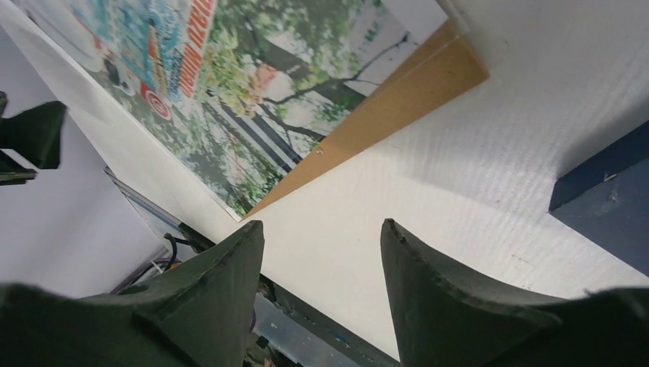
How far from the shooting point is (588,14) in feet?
0.306

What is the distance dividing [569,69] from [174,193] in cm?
44.9

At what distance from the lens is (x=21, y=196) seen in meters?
0.533

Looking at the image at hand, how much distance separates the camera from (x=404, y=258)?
10.5cm

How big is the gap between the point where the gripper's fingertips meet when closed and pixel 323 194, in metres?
0.090

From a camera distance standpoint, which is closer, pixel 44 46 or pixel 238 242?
pixel 238 242

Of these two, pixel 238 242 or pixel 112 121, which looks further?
pixel 112 121

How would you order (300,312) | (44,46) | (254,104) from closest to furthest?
(254,104)
(44,46)
(300,312)

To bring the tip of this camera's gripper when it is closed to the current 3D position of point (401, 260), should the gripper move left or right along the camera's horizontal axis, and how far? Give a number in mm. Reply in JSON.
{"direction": "right", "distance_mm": 26}

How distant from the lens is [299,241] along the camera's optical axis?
0.319m

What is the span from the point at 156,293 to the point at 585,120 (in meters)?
0.138

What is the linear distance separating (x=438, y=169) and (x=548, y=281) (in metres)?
0.087

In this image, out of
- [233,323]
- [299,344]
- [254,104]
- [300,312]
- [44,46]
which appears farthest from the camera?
[299,344]

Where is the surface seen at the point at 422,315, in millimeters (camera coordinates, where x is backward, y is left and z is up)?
(-86, -25, -34)

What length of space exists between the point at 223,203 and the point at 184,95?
5.59 inches

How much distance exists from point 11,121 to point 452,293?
44.5cm

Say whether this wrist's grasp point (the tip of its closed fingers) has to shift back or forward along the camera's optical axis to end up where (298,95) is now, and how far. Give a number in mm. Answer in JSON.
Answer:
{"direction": "forward", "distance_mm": 30}

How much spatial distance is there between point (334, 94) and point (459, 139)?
0.063 meters

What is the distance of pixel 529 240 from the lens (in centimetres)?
16.1

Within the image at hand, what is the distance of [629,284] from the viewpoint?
0.144 metres

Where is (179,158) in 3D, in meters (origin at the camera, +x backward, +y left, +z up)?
(-0.341, 0.151, 0.029)

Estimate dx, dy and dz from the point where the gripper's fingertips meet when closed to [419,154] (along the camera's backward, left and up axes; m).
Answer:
(-0.014, -0.048, 0.034)

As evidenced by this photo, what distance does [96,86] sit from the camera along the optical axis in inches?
13.61

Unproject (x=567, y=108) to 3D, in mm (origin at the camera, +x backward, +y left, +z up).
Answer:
(-113, -83, 27)

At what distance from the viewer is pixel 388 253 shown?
0.129 m

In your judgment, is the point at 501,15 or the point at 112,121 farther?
the point at 112,121

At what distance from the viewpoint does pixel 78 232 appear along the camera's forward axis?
642mm
